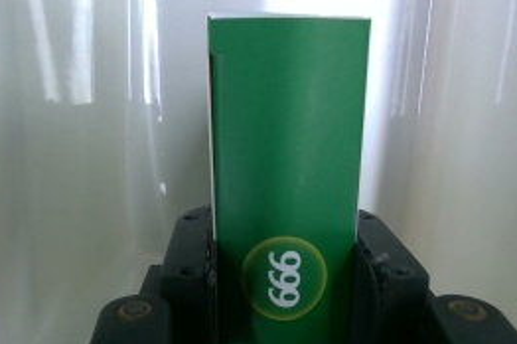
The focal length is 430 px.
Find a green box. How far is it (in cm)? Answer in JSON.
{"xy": [289, 60], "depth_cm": 7.6}
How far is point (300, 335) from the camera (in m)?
0.089
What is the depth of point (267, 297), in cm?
8.7
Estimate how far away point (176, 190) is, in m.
0.230
